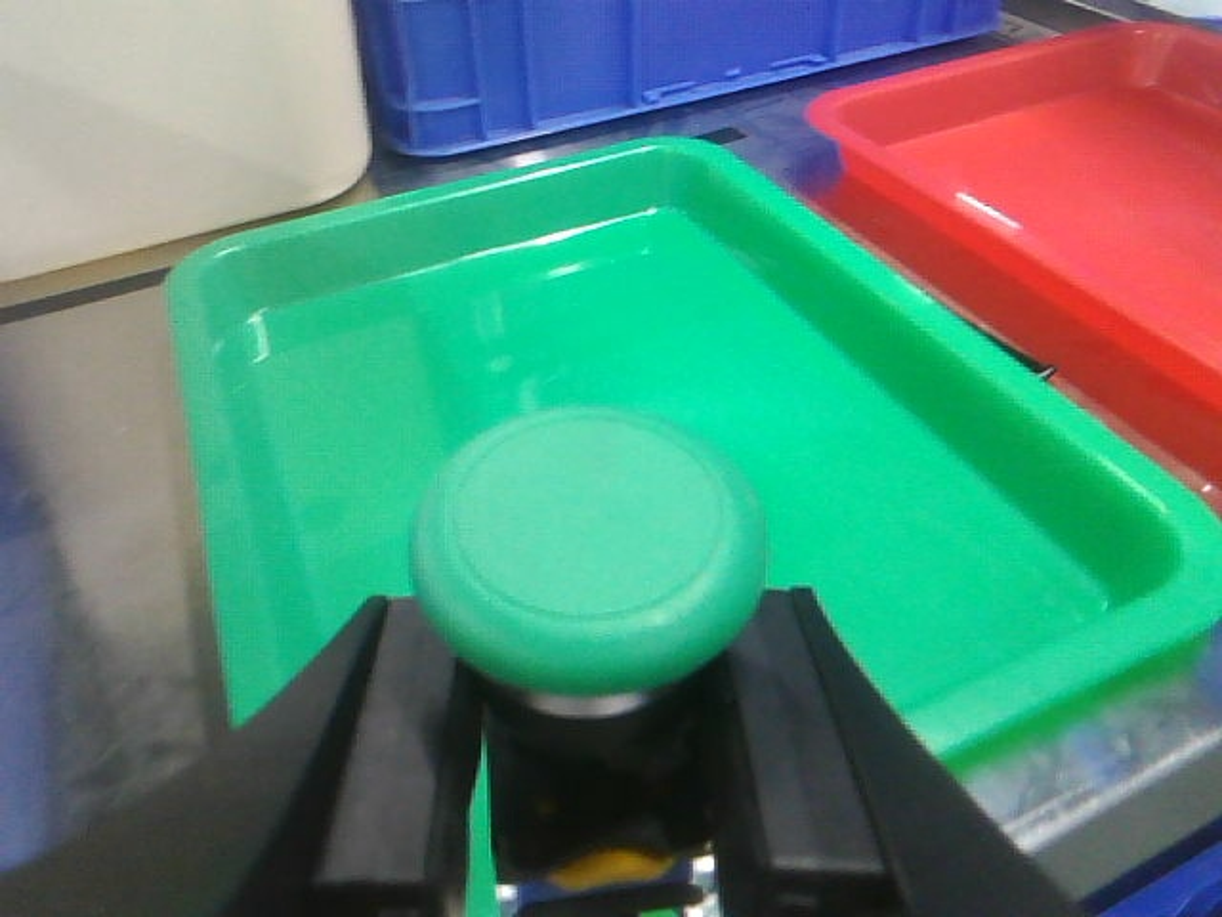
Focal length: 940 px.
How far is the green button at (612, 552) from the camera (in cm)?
9.1
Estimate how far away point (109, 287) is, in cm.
44.3
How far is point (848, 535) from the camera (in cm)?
30.0
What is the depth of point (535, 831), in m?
0.105
